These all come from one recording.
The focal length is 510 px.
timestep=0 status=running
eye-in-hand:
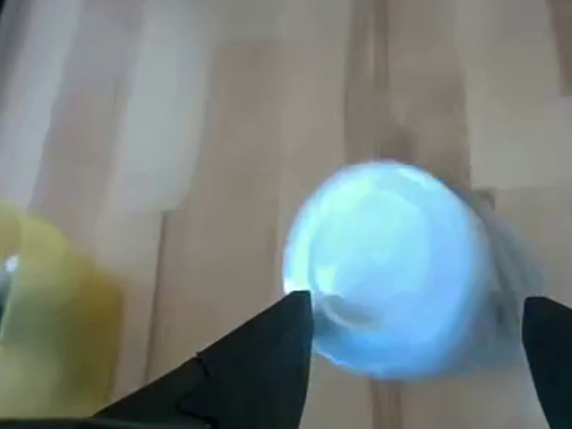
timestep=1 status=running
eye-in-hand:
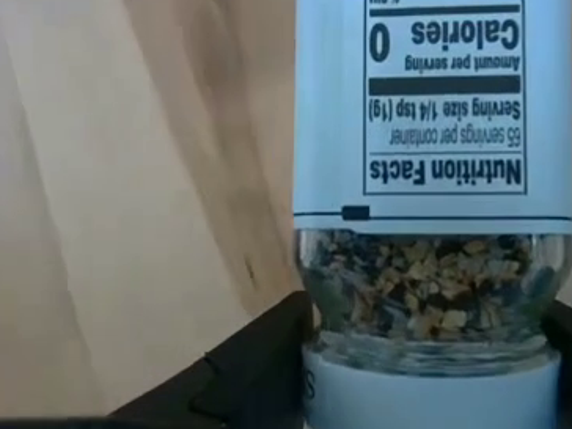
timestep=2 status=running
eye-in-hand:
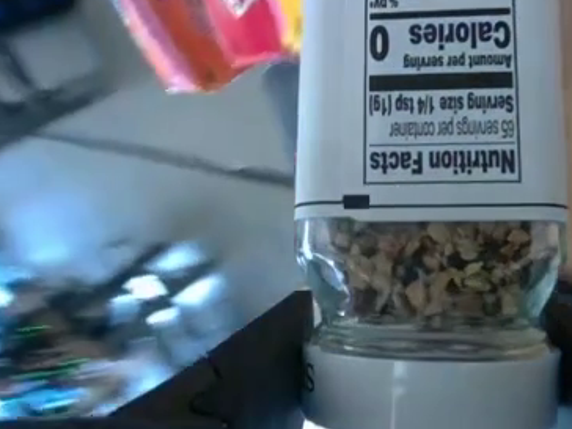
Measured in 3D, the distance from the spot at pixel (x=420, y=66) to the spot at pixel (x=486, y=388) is 4.6 centimetres.
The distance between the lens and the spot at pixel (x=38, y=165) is 328.4 centimetres.
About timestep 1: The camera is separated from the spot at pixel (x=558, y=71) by 6.9 centimetres.
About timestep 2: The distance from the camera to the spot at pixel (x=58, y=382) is 294.8 centimetres.
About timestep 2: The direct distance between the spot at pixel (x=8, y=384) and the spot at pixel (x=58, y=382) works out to 25.7 centimetres.
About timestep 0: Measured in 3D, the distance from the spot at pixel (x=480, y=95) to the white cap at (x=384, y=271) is 14.3 centimetres.
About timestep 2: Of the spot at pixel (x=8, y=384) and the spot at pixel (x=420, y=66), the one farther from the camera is the spot at pixel (x=8, y=384).
